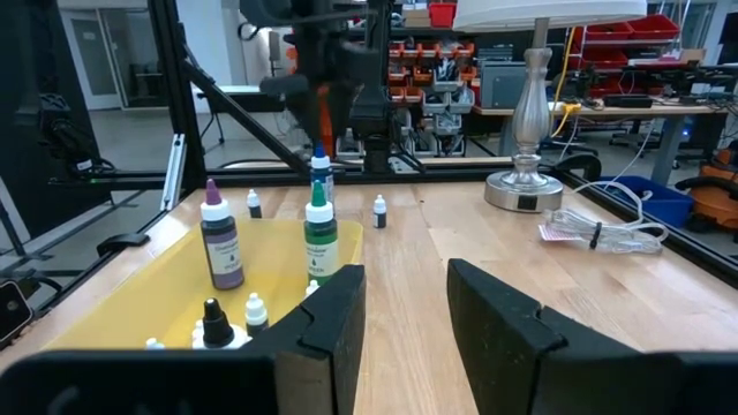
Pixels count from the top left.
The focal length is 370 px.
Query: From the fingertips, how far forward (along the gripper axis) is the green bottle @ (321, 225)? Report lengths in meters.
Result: 0.240 m
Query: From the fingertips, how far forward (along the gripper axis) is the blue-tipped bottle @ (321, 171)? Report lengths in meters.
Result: 0.310 m
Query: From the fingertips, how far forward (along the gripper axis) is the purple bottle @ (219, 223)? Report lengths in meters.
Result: 0.250 m
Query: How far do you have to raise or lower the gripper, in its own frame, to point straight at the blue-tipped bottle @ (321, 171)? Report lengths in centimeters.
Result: down by 5.1 cm
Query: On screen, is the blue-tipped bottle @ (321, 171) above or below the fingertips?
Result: above
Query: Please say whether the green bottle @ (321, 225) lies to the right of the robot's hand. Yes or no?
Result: no
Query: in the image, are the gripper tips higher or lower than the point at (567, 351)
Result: higher
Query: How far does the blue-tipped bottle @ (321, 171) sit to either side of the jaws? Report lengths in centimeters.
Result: left by 6.7 cm
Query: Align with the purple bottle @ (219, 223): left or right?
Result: left
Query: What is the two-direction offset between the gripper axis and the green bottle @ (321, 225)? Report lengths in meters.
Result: left by 0.060 m, down by 0.087 m
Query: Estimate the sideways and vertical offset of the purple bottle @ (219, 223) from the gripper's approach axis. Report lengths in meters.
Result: left by 0.164 m, down by 0.090 m
